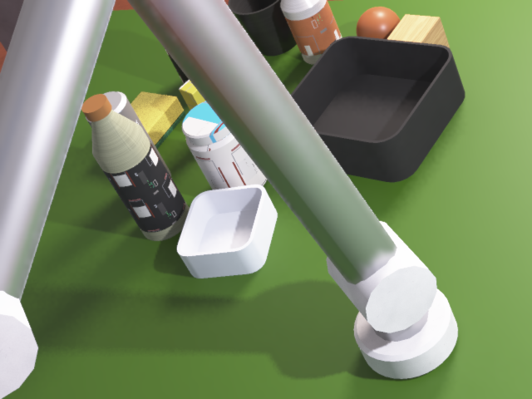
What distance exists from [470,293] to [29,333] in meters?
0.532

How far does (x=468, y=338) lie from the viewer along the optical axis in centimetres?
105.6

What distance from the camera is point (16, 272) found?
698 millimetres

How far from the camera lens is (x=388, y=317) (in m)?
0.992

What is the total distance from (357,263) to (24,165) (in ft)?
1.178

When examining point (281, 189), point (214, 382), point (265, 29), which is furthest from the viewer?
point (265, 29)

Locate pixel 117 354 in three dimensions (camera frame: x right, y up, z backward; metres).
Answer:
(-0.159, -0.166, -1.212)

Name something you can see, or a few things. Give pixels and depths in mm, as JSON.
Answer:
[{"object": "cup", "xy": [264, 25], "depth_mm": 1455}, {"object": "tray", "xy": [228, 232], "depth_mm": 1281}]

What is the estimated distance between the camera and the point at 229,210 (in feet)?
4.272

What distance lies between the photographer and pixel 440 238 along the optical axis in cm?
115.7

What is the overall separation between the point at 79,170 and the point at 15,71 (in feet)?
2.571

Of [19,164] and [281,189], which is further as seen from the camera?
[281,189]

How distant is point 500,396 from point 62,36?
1.717 feet

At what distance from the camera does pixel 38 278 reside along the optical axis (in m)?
1.352

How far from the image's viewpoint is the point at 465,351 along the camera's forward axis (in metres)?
1.047

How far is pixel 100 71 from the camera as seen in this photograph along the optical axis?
1.635 m

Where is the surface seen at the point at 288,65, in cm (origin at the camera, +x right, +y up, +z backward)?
(2.9, 17.5, -147.3)

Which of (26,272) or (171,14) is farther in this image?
(171,14)
